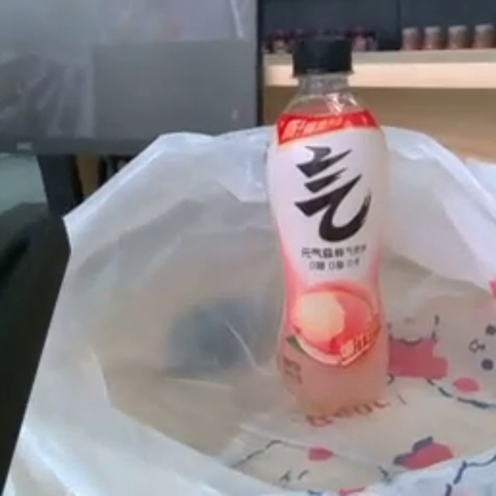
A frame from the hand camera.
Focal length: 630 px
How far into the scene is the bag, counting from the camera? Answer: 289 millimeters.
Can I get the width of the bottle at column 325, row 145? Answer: 55 millimeters.
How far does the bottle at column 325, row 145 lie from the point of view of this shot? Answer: 310 millimeters.
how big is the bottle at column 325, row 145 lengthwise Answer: 207 millimeters.
